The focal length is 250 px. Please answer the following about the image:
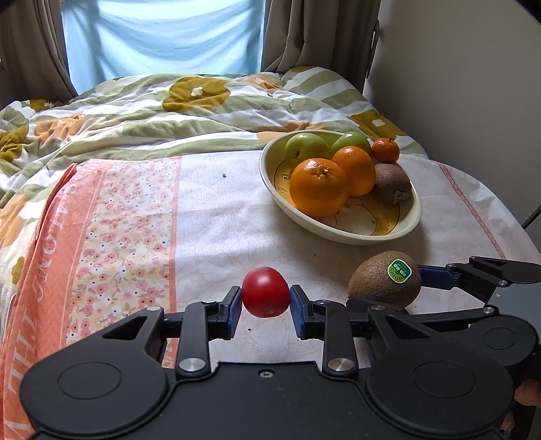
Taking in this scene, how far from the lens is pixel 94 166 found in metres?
0.310

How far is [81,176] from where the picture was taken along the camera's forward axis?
0.279m

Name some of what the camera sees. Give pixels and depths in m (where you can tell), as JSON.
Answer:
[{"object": "wall", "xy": [473, 84]}, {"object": "small red tomato", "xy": [266, 291], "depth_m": 0.142}, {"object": "cream fruit bowl", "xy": [368, 233]}]

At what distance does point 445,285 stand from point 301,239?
14.7 cm

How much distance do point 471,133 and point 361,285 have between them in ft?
3.107

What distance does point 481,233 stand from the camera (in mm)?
294

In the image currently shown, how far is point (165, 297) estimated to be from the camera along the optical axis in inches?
7.74

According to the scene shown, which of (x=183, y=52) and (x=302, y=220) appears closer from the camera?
(x=302, y=220)

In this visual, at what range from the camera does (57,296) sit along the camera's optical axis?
17.6 centimetres

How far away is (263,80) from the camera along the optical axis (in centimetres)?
100.6

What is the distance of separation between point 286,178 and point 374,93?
1.278m

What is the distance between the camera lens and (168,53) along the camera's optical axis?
1062 millimetres

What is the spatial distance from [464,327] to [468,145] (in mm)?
973

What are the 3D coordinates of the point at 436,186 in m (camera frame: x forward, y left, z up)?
(0.352, -0.289, 0.083)

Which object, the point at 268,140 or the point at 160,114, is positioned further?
the point at 160,114

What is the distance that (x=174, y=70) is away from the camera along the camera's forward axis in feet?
3.745

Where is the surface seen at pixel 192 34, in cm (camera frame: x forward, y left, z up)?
(101.9, 40.5, 110.7)

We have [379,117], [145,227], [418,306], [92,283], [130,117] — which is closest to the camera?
[92,283]
